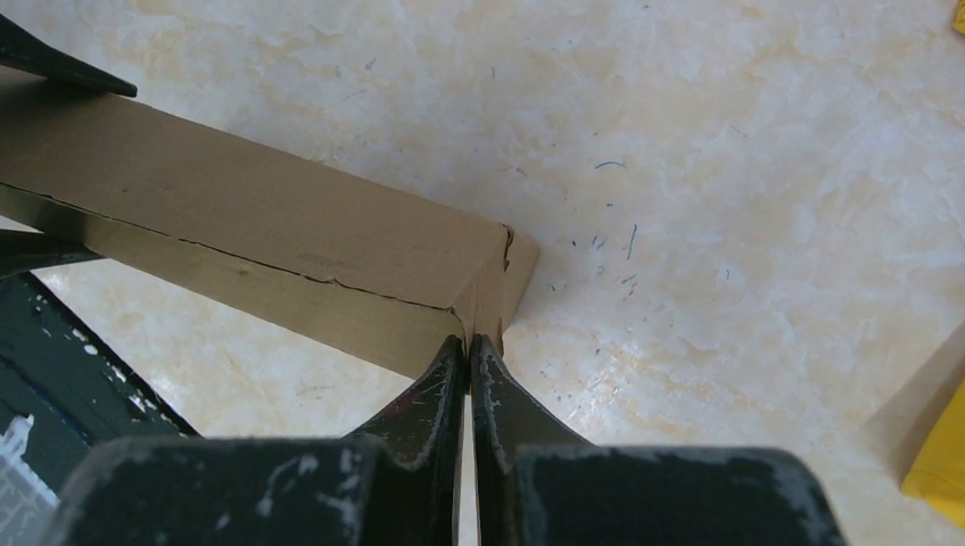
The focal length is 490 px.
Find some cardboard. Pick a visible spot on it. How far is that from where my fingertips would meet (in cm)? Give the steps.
Where the fingertips would meet: at (469, 344), depth ≈ 14.9 cm
Cardboard: at (360, 264), depth ≈ 14.1 cm
Ahead = object depth - fingertip depth = 14.1 - 14.9 = -0.8 cm
Right of the fingertips ≈ -3.1 cm
Down from the fingertips ≈ -2.4 cm
Total distance = sqrt(ahead^2 + right^2 + down^2) = sqrt((-0.8)^2 + (-3.1)^2 + (-2.4)^2) = 4.0 cm
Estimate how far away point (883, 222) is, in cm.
31.3
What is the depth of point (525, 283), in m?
0.343
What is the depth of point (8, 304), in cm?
40.9
